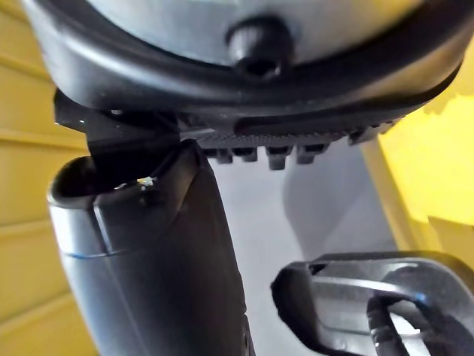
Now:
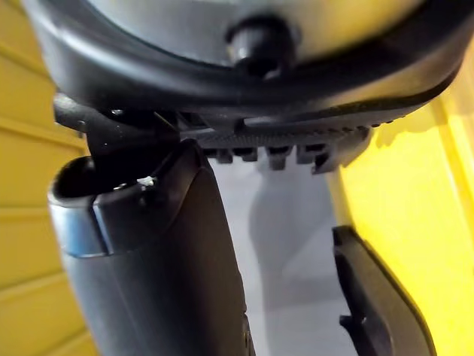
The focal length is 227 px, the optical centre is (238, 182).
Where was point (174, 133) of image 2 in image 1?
on the gripper
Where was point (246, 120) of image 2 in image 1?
on the gripper
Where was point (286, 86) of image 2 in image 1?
on the gripper
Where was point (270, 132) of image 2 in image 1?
on the gripper
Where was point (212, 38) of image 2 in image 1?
moved
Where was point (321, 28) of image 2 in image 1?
moved
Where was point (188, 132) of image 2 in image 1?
on the gripper
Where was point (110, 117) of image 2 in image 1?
on the gripper
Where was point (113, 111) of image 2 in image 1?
on the gripper
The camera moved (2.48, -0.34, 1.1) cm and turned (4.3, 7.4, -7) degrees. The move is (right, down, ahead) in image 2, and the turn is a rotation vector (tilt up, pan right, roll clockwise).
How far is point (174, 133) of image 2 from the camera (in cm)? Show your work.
Match in image 1: it moves with the camera, so can't triangulate
Estimated depth ≈ 6.3 cm
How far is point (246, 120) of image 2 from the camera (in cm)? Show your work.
Match in image 1: it moves with the camera, so can't triangulate
Estimated depth ≈ 7.0 cm
